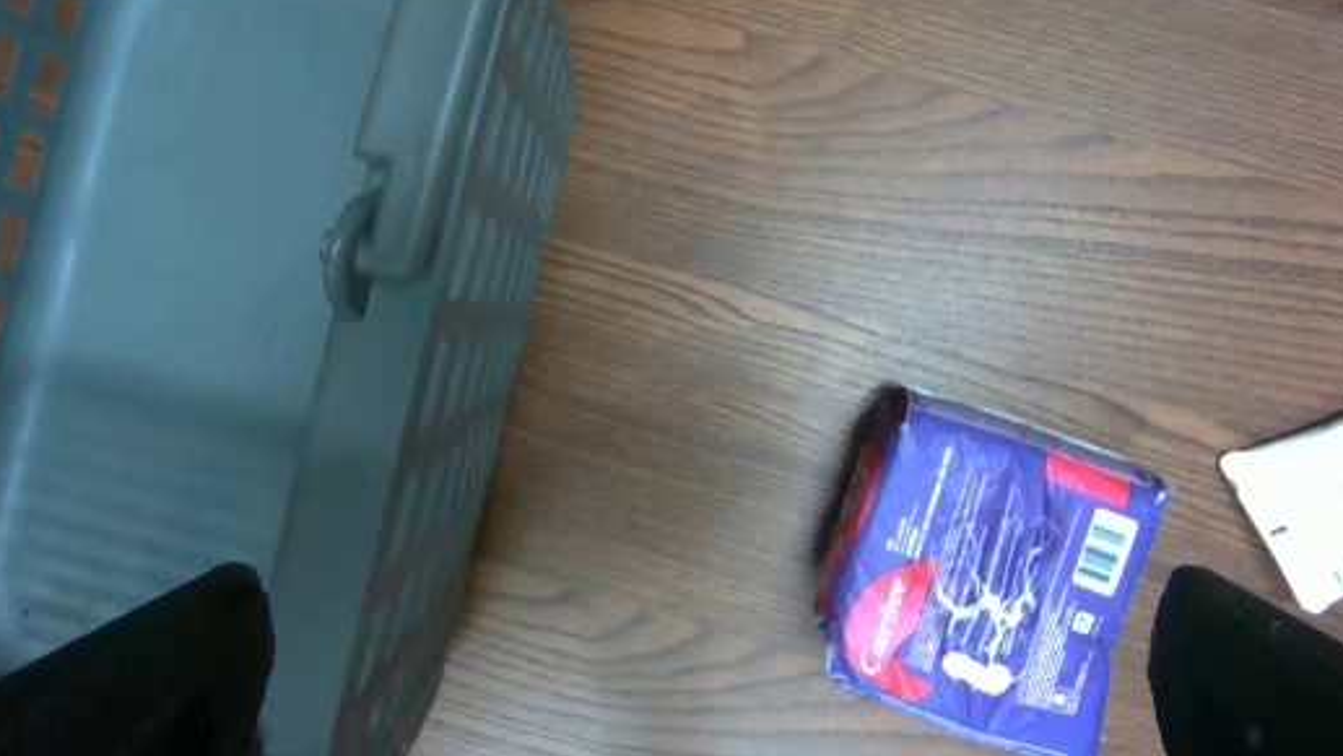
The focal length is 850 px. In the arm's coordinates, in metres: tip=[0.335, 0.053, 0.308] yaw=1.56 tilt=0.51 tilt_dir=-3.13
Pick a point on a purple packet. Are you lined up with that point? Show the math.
Purple packet: pixel (1001, 520)
Going straight down, the gripper lands at: (702, 417)
Offset right in the picture ≈ 0.124 m
Offset up in the picture ≈ -0.037 m
Picture right, in the arm's axes = (cos(yaw), sin(yaw)) = (cos(1.56), sin(1.56)) = (0.011, 1.000)
Picture up, in the arm's axes = (-sin(yaw), cos(yaw)) = (-1.000, 0.011)
Move = offset right × picture right + offset up × picture up = 0.124 × (0.011, 1.000) + (-0.037) × (-1.000, 0.011) = (0.038, 0.124) m
Target = tip + move = (0.335, 0.053) + (0.038, 0.124) = (0.373, 0.177) m
Length of the move = √(0.038² + 0.124²) = 0.130 m
Lined up (within 0.02 m)? 0.130 ≥ 0.02, so no
